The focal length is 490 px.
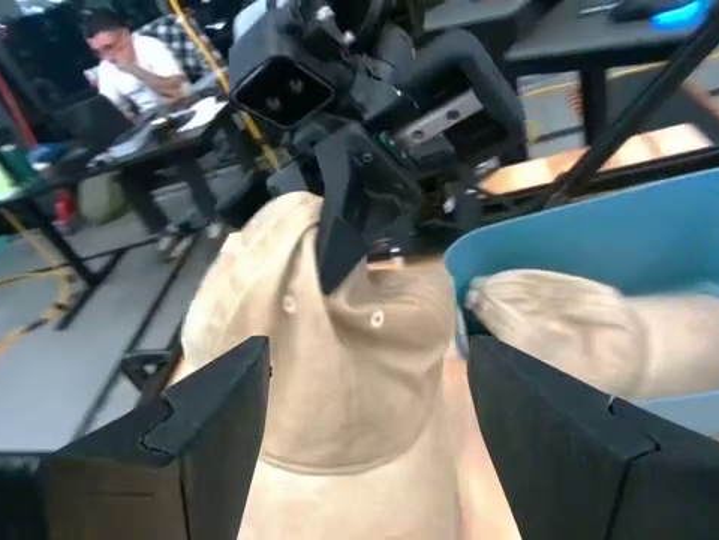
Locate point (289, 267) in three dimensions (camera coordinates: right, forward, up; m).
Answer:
(-0.031, 0.214, 0.001)

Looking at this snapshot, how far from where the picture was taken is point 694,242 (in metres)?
0.470

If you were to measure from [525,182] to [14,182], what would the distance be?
2.556 meters

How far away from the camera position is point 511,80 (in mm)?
1050

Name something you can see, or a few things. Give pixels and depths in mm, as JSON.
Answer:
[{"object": "tan hat", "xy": [325, 377], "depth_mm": 214}]

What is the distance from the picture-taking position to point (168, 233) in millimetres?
3179

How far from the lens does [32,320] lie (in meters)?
3.087

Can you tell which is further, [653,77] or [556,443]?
[653,77]

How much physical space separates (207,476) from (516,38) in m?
1.135

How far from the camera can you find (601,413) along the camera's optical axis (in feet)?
0.234

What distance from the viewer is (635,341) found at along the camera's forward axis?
1.210 ft

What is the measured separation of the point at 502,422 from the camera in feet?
0.301

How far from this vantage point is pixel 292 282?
0.703ft

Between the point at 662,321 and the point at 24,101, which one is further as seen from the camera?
the point at 24,101

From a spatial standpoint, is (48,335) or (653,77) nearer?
(653,77)

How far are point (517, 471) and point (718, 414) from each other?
0.371 metres

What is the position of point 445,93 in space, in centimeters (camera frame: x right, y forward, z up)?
(4.1, 23.9, 8.5)

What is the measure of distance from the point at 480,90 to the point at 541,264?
0.288 meters
